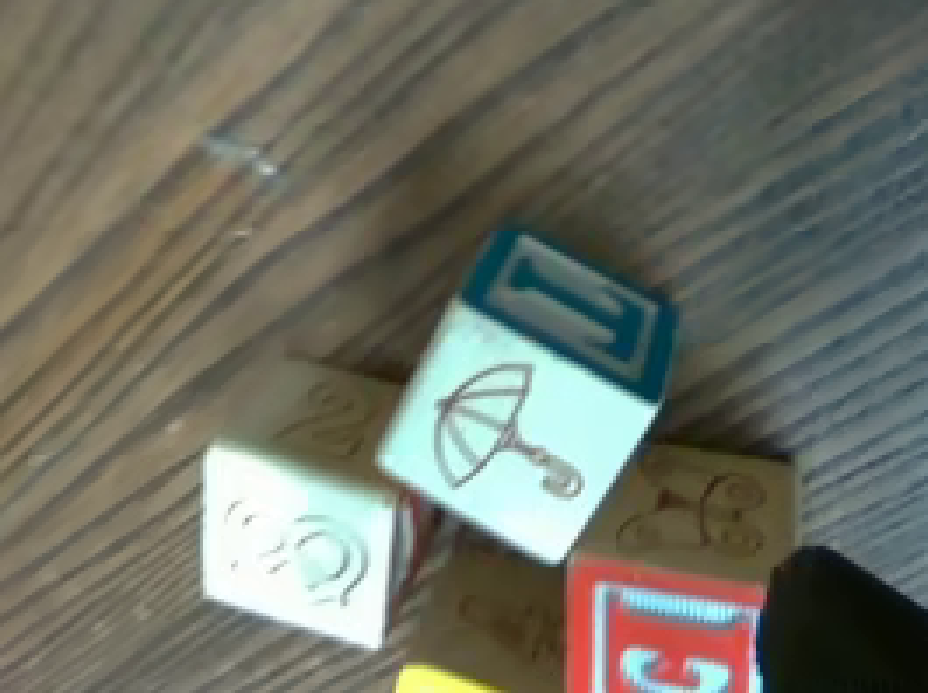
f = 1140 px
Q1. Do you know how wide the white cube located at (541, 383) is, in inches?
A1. 1.1 in

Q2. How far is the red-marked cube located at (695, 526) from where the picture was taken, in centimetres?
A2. 15.8 cm

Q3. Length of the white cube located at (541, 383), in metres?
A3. 0.040 m

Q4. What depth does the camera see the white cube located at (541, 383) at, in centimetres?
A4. 14.7 cm

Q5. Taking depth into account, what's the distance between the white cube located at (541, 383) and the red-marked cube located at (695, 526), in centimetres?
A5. 3.4 cm

